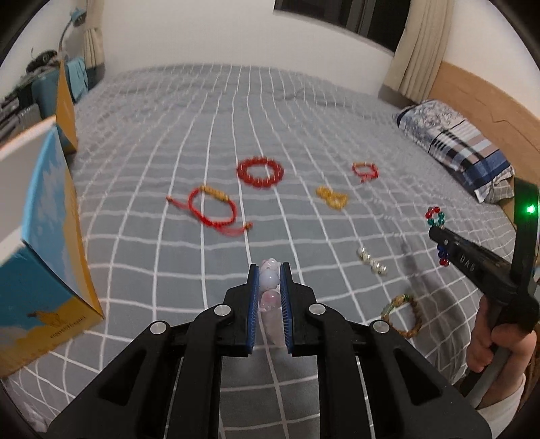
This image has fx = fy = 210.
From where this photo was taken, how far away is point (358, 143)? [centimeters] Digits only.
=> 54.5
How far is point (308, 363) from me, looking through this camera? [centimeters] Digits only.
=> 14.5
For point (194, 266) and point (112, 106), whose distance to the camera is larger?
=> point (112, 106)
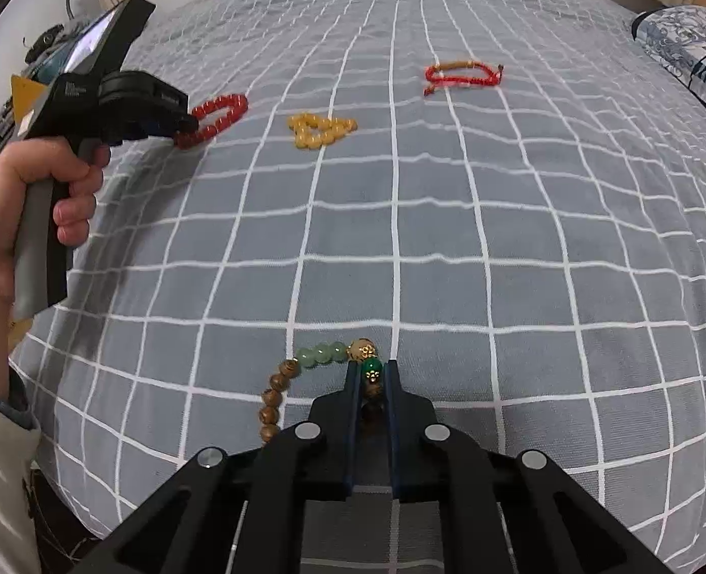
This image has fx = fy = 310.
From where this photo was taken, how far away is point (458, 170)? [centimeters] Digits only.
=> 17.7
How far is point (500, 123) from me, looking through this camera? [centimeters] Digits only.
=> 19.6
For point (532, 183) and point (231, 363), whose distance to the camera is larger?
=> point (532, 183)
